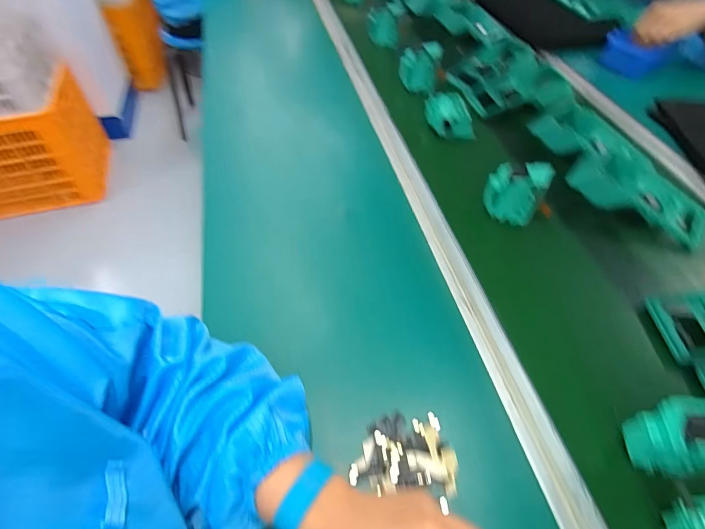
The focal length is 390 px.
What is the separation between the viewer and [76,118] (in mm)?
1534

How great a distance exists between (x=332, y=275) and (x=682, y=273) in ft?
5.29

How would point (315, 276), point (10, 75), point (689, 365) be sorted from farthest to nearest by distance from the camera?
point (315, 276) > point (10, 75) > point (689, 365)

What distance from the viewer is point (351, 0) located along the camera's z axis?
41.39 inches

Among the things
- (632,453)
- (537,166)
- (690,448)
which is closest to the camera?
(690,448)

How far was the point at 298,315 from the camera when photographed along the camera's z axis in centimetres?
200.6

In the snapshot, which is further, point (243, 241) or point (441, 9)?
point (243, 241)

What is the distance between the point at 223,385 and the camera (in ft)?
1.09

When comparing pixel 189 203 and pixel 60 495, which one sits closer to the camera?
pixel 60 495

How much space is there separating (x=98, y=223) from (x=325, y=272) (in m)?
1.15

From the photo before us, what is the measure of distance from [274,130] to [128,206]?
83.4 centimetres

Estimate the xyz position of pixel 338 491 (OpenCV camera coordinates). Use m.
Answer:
(-0.011, 0.174, 0.298)

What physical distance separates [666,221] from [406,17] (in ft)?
2.61

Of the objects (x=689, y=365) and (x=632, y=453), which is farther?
(x=689, y=365)

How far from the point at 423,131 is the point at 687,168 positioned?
0.44 m

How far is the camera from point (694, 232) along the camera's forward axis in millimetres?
527

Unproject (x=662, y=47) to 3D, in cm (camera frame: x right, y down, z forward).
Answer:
(65.2, -45.6, 81.5)

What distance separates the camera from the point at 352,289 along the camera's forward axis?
2.03m

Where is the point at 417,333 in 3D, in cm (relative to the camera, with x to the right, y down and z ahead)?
(31.0, 33.1, 184.9)

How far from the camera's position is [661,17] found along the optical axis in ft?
2.61

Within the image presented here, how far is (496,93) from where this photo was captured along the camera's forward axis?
73.9 cm

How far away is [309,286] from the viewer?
6.700 ft

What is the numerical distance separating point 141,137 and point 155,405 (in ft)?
6.43
